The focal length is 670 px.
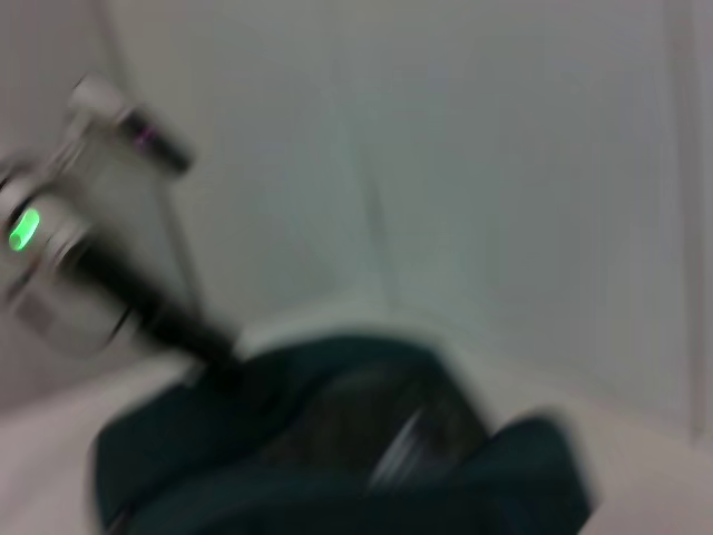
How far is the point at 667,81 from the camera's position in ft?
1.386

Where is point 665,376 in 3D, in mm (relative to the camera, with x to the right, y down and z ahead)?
(227, 80, 512)

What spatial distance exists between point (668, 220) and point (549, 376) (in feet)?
0.701

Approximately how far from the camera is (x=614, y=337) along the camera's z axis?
1.753 feet

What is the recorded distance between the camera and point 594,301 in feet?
1.759

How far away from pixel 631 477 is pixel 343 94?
441 mm

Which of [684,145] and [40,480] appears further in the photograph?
[40,480]

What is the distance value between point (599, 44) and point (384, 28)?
8.74 inches

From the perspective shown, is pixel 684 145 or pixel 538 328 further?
pixel 538 328

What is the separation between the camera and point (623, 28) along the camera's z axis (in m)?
0.435

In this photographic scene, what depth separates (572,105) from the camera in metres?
0.486

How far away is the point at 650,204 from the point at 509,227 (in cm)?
13.7

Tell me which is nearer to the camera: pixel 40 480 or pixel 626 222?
pixel 626 222

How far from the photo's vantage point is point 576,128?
1.606ft

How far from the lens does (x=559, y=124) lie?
0.500m

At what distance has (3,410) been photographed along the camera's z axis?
3.738 ft

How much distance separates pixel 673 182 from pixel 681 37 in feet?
0.298

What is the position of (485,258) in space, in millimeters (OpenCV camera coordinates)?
(112, -11, 625)

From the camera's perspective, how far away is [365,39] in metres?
0.636

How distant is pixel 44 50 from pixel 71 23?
5.6 cm

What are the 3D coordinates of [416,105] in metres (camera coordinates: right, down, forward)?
(0.047, -0.150, 0.617)
